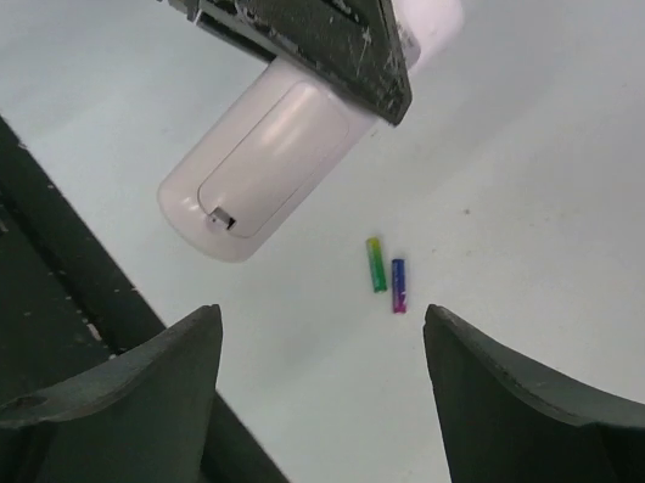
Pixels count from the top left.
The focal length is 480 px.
the green battery seen at (373, 245) offset from gripper (L/R) - 39mm right
TCP to the purple-blue battery seen at (399, 271) along tool axis - 151mm
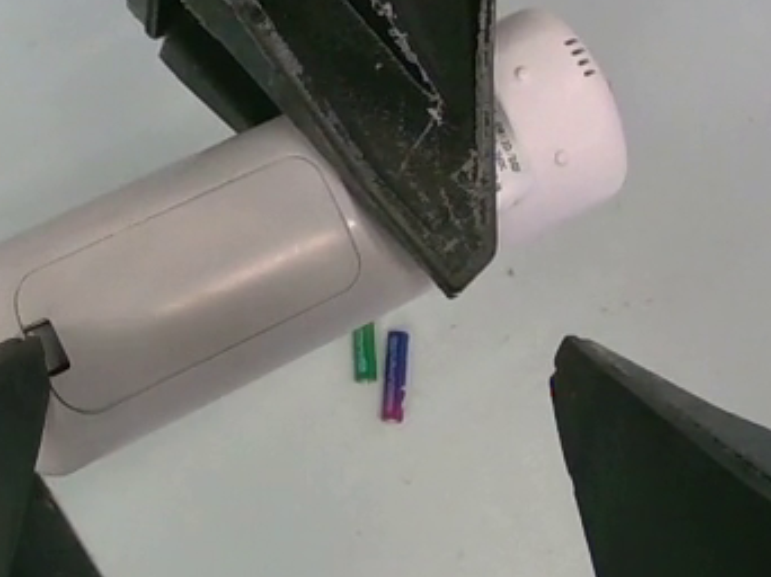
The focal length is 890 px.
the purple-blue battery offset from gripper (L/R) - 44mm right
TCP to the purple-blue battery along tool axis - 141mm
